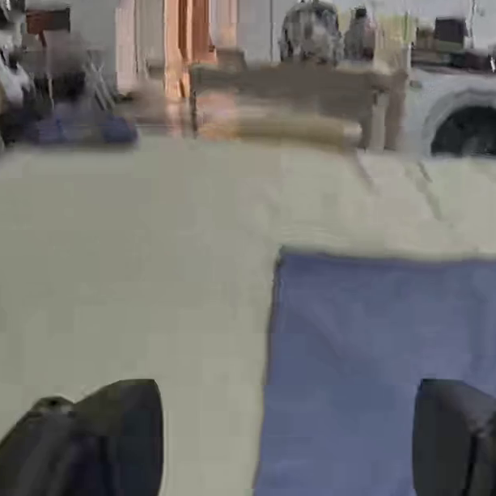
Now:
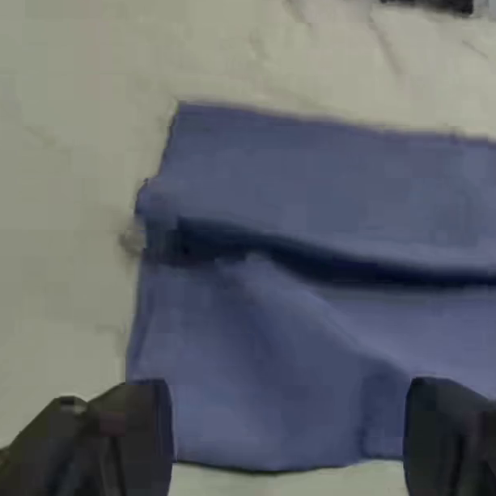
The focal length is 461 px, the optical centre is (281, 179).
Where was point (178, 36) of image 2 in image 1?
[270, 196]
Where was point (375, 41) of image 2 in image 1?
[417, 186]
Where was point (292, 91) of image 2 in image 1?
[356, 234]
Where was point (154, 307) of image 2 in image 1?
[275, 358]
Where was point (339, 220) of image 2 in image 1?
[387, 312]
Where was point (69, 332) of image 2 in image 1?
[225, 370]
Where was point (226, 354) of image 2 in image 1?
[318, 380]
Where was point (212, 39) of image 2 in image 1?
[296, 198]
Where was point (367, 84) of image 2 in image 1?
[412, 225]
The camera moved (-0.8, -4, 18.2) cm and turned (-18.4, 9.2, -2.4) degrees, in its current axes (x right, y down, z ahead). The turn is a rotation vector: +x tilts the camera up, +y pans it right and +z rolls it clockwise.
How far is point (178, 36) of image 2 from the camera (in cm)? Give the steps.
Same point in image 1: (270, 196)
Lens distortion: too large to triangulate
Depth ≈ 53.5 cm
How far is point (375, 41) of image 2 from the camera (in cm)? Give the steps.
Same point in image 1: (417, 186)
Lens distortion: too large to triangulate
Depth ≈ 64.4 cm
